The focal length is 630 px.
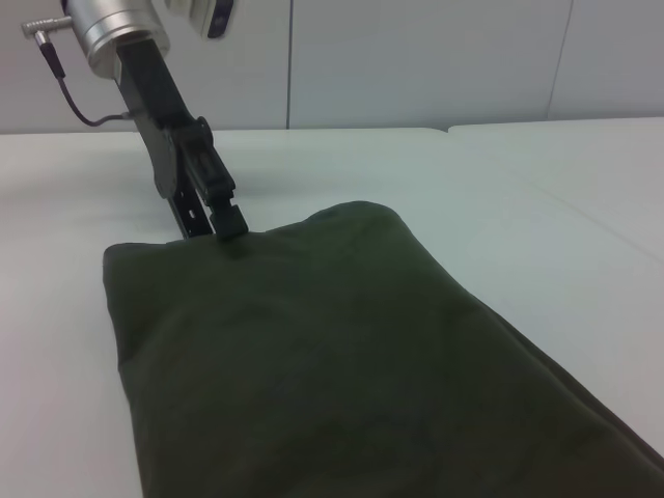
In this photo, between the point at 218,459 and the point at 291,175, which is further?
the point at 291,175

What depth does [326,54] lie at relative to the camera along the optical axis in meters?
0.772

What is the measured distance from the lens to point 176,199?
1.580ft

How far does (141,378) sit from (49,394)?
4.8 cm

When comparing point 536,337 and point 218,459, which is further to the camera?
point 536,337

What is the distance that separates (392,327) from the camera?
39.0 cm

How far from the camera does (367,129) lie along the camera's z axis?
32.28 inches

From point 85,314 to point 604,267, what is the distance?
386mm

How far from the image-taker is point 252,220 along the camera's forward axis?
540 millimetres

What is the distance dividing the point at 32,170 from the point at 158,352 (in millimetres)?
339

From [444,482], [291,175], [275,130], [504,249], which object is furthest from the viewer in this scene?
[275,130]

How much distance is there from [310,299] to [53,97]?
0.449 metres

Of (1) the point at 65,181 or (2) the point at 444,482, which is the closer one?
(2) the point at 444,482

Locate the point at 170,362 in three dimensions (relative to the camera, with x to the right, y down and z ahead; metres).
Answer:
(-0.091, 0.060, 0.343)

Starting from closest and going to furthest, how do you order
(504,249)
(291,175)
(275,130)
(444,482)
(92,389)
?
(444,482) < (92,389) < (504,249) < (291,175) < (275,130)

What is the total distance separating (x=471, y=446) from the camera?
0.998 feet

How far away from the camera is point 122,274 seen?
0.426 meters

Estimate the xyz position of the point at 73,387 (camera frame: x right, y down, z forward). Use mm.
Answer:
(-140, 72, 336)

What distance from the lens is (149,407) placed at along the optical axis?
1.019 ft

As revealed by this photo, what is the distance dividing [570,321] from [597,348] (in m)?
0.031

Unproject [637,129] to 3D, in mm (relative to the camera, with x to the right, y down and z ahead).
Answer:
(425, -174, 901)

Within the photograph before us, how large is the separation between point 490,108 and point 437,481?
2.273 feet

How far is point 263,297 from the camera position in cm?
41.4
